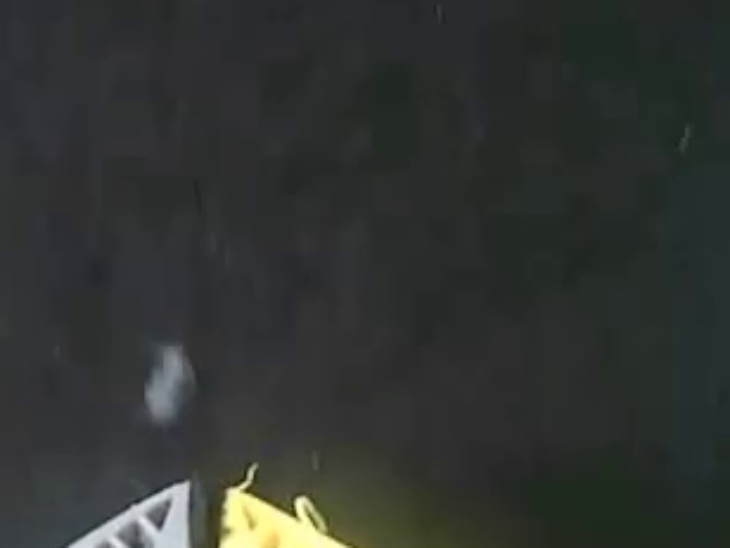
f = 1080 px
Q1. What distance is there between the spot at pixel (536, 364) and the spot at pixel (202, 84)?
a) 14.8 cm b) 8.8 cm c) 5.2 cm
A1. b

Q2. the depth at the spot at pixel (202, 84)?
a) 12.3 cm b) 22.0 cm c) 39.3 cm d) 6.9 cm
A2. b

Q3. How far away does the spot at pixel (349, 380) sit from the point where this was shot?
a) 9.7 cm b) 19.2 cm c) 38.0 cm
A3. b

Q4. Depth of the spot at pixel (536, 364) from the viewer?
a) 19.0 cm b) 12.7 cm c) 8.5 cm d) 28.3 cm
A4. a

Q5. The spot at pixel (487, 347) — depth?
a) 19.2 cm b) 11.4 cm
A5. a

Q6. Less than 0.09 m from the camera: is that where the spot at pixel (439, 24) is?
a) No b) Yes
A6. a

